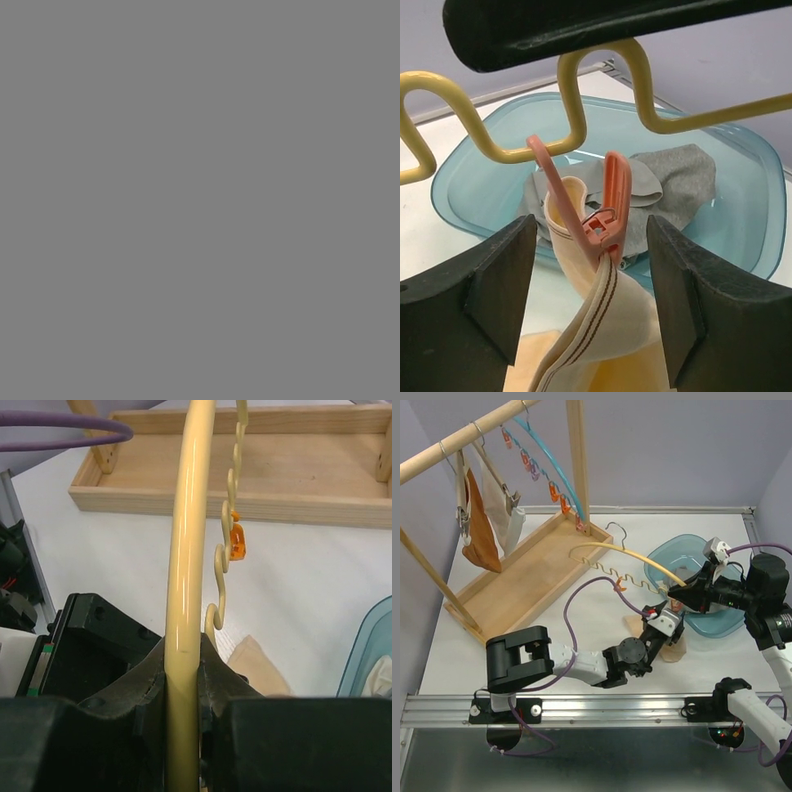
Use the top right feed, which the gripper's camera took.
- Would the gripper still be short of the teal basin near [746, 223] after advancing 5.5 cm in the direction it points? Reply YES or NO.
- YES.
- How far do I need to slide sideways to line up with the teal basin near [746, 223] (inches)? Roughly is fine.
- 6 in to the right.
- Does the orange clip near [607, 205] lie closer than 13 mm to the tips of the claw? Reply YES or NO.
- NO.
